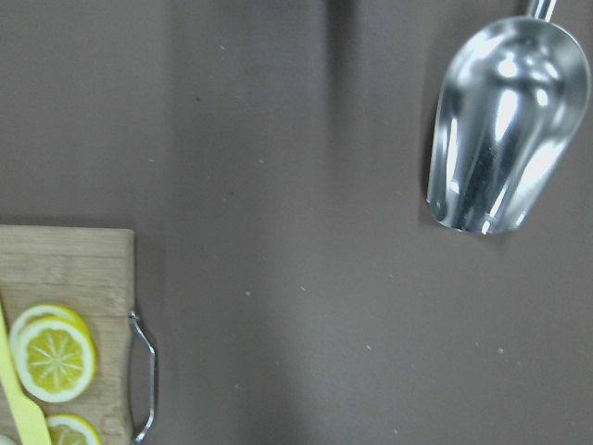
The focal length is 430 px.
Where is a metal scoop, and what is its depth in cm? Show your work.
Location: (513, 99)
Edges: (439, 98), (576, 132)
Span in pixels = sqrt((576 - 439)^2 + (132 - 98)^2) = 141 px
Physical span: about 9.8 cm
Distance = focal length * physical span / span in pixels = 430 * 9.8 / 141 = 29.9 cm
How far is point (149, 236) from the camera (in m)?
0.33
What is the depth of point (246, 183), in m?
0.33
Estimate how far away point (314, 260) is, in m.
0.33
